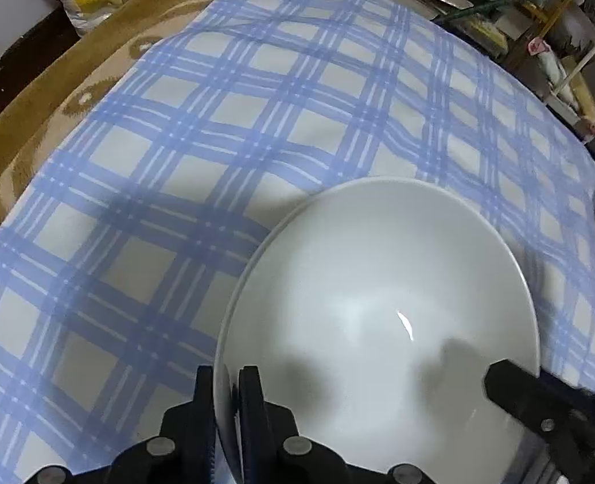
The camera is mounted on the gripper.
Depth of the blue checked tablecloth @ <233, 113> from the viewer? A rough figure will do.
Approx. 20 centimeters
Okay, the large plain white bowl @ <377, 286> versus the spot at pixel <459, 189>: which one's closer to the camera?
The large plain white bowl @ <377, 286>
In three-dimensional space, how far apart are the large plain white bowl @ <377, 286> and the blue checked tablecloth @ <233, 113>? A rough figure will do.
Approx. 13 centimeters
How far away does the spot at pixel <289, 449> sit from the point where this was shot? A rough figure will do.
Approx. 7 centimeters
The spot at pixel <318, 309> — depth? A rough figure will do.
Approx. 15 centimeters
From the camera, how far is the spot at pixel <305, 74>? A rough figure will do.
Approx. 23 centimeters
